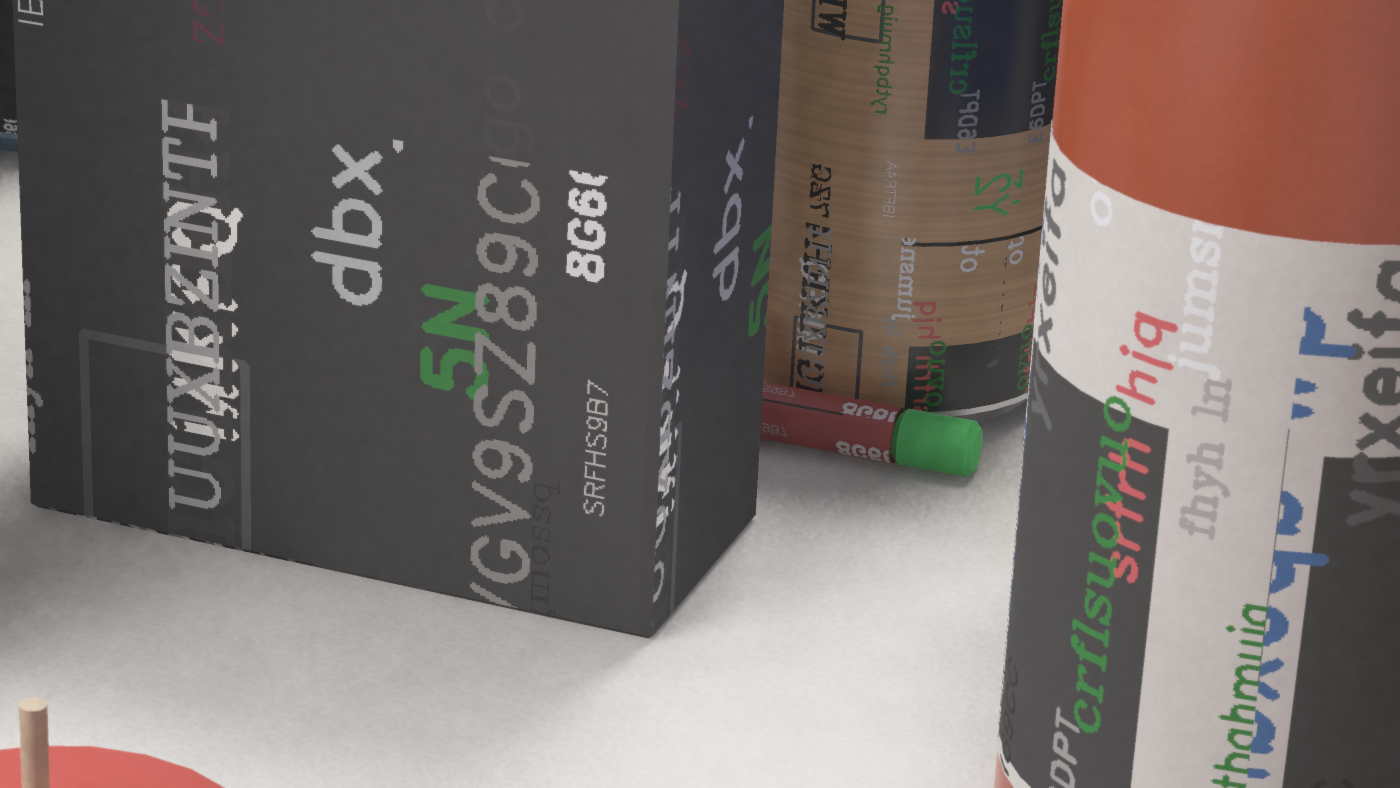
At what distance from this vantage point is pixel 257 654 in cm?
46.9

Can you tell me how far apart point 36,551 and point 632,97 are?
11.2 centimetres

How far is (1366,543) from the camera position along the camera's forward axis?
380mm

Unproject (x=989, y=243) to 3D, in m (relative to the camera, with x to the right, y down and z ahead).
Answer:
(0.043, -0.022, 0.529)

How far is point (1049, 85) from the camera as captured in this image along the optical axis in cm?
52.5

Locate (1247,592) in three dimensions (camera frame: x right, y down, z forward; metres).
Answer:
(0.059, 0.021, 0.383)

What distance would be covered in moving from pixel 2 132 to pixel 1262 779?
12.41 inches

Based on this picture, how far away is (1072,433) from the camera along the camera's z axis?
1.285ft

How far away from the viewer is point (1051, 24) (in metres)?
0.52

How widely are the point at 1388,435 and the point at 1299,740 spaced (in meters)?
0.04

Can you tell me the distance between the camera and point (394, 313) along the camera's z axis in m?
0.47

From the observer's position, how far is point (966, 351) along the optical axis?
53.5 centimetres

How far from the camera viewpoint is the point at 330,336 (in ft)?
1.57

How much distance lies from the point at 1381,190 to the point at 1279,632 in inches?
2.02

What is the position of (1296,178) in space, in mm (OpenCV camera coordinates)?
(61, -22, 364)

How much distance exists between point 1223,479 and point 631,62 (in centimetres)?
10.6

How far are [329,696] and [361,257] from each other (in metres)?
0.06

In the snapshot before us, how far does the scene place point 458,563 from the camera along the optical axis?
1.587ft

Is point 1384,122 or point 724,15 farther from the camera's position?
point 724,15

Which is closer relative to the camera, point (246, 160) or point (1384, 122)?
point (1384, 122)
